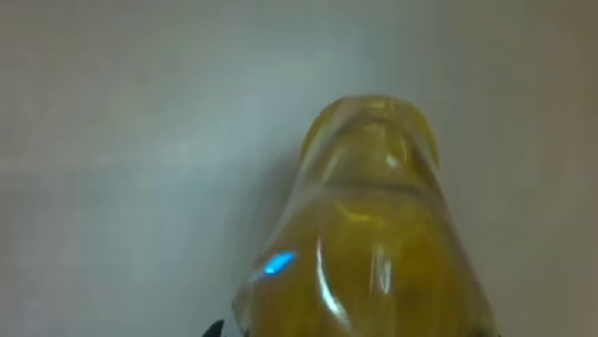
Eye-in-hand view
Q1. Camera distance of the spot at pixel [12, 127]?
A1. 33.0 centimeters

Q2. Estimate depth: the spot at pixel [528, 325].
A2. 33.9 centimeters

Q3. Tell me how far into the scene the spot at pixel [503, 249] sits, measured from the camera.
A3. 33.9 centimeters

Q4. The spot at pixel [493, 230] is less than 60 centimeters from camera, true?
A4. Yes

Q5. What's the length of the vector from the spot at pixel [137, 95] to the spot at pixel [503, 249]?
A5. 23.8 centimeters

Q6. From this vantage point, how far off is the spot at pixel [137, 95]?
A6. 33.2 centimeters

